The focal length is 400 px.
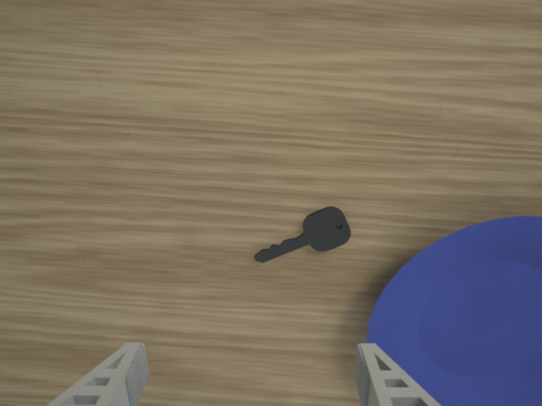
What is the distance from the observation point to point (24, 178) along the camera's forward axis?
0.219 metres

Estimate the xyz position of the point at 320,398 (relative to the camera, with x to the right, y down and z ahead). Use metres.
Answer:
(0.034, 0.134, 0.275)

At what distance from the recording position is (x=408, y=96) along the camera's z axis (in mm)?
198

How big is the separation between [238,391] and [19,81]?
8.92 inches

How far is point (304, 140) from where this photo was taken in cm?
20.7

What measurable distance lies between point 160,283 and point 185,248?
0.097 feet

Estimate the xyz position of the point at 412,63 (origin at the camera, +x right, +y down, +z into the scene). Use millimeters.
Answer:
(67, -67, 192)

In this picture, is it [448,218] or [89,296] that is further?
[89,296]

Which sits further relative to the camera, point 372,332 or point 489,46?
point 372,332

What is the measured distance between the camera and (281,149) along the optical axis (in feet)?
0.687

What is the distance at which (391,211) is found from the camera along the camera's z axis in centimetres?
22.1

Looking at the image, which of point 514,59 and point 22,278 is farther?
point 22,278

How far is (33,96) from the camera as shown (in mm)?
202

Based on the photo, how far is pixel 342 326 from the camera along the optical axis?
25.1 centimetres

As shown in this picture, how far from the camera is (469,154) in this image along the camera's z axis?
208 millimetres

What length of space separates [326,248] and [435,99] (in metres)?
0.096

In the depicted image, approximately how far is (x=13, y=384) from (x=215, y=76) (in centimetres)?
25.1
